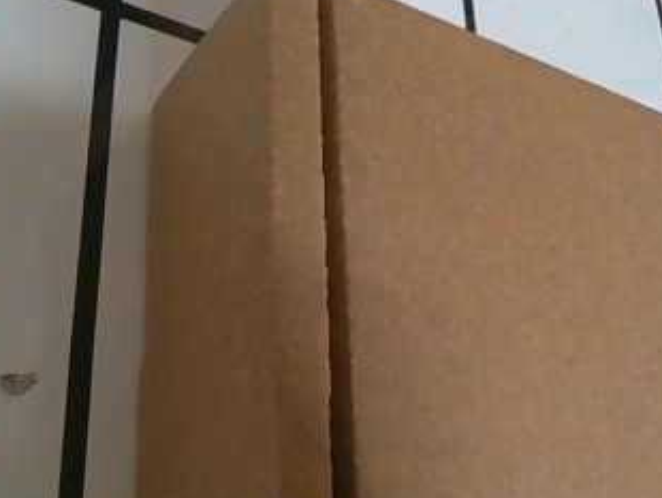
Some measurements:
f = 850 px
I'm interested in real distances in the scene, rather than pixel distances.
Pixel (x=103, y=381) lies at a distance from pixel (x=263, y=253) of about 5cm.
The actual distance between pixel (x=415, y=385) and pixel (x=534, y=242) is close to 4cm.
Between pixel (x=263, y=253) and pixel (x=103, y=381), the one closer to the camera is pixel (x=263, y=253).
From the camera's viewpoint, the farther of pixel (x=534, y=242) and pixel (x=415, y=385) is pixel (x=534, y=242).
